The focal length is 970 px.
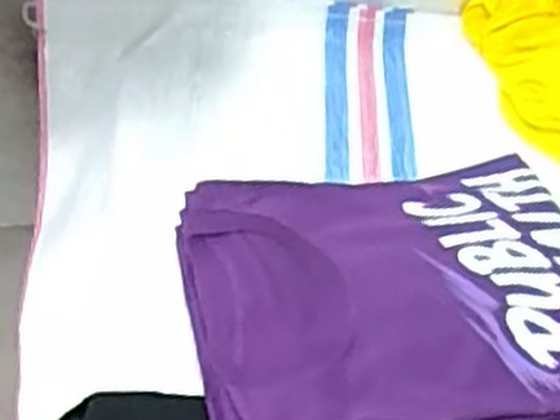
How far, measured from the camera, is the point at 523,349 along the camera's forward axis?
2.364 feet

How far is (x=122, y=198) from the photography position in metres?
1.105

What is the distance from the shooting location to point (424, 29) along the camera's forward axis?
3.637ft

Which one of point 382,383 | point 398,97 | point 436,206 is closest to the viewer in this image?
point 382,383

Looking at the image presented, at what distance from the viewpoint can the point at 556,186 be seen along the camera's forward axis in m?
0.965

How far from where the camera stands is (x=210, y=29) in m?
1.105

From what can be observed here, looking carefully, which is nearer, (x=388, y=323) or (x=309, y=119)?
(x=388, y=323)

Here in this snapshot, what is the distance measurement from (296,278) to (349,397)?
0.353ft

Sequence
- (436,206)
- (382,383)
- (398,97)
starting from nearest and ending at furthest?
(382,383)
(436,206)
(398,97)

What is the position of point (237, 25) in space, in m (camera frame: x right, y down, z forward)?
(-0.048, -0.211, 1.113)

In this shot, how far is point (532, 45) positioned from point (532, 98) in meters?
0.132

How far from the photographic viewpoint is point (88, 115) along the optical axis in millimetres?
1083

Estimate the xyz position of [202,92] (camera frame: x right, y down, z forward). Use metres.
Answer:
(-0.086, -0.132, 1.101)

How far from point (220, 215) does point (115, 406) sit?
167 mm

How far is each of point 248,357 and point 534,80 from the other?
481 millimetres

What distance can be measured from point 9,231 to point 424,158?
527mm

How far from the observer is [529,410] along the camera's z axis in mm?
691

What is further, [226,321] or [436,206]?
[436,206]

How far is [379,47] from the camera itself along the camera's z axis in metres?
1.116

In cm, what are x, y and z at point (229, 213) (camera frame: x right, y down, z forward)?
(-4.0, 0.3, 79.3)

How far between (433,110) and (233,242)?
419 mm

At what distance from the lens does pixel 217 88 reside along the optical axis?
3.635 ft

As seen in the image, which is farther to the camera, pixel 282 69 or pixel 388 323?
pixel 282 69
